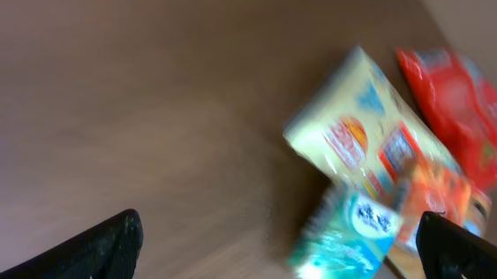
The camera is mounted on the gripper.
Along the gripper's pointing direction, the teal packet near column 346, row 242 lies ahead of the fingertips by 7.3 cm.
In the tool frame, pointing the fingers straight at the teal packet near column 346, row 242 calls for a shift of 4.6 cm right and 8.8 cm down.
